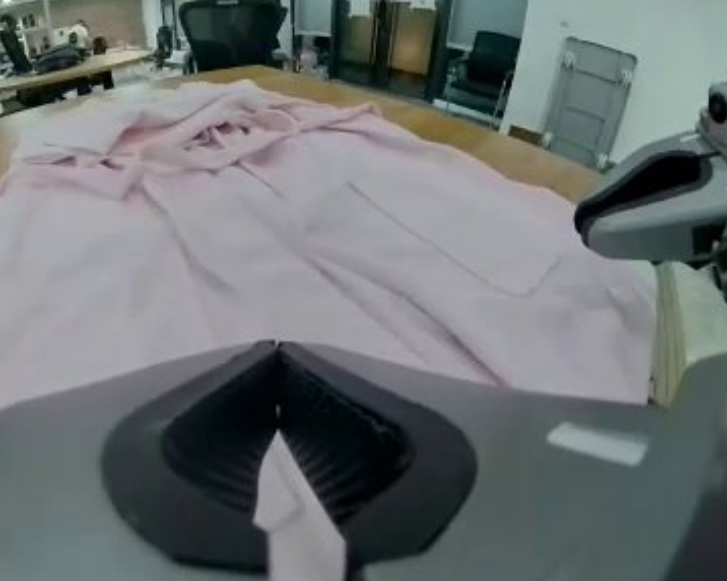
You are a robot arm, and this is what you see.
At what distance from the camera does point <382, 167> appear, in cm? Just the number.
32.4
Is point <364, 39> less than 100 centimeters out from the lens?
No
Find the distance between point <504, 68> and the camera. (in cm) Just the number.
258.8
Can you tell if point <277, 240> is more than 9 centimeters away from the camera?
Yes
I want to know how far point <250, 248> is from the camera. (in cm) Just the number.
20.4
